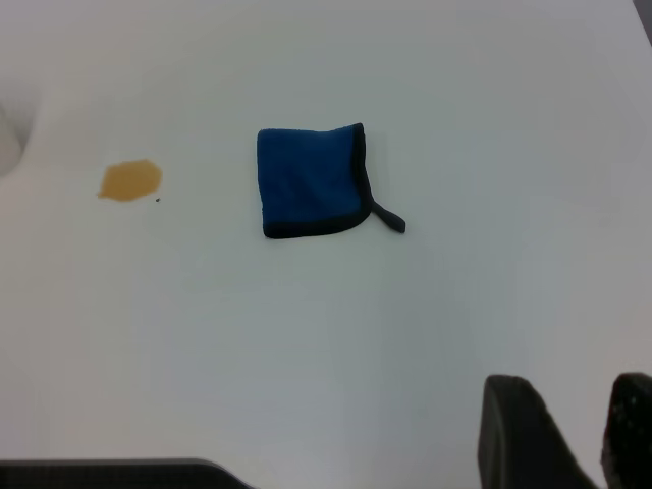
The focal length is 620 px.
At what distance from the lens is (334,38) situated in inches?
27.60

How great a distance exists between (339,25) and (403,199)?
0.832 feet

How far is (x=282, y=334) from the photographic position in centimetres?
51.3

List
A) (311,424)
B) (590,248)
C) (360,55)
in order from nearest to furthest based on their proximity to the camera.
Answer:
(311,424), (590,248), (360,55)

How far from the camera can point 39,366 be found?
1.677ft

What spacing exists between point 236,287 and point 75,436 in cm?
17.0

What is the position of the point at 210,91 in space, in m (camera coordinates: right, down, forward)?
(-0.118, -0.171, 0.668)

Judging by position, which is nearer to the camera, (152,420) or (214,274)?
(152,420)

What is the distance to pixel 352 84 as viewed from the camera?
66.1 cm

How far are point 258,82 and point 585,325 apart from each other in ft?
1.336

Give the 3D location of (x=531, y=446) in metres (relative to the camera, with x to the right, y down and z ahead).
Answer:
(0.032, 0.030, 0.094)

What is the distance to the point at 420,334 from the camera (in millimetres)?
505

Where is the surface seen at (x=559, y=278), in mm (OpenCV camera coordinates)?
(201, 24, 525)

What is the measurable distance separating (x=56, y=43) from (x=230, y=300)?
1.346 ft

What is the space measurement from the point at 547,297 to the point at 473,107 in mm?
221

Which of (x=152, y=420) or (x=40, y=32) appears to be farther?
(x=40, y=32)

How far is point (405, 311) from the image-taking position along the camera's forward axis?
51.7 centimetres

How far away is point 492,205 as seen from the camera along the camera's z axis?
0.568m

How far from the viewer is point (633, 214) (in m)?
0.554

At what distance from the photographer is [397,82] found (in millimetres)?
659

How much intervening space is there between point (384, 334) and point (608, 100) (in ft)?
1.131

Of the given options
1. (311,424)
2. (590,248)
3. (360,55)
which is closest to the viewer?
(311,424)
